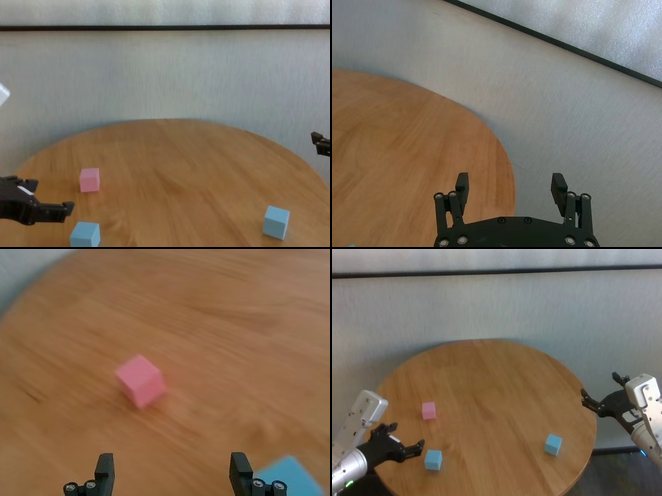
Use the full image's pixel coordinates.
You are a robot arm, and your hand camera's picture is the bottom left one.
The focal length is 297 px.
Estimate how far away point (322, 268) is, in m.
0.358
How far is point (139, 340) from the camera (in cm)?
33.2
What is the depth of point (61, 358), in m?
0.334
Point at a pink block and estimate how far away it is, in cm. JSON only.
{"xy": [141, 381], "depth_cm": 25.5}
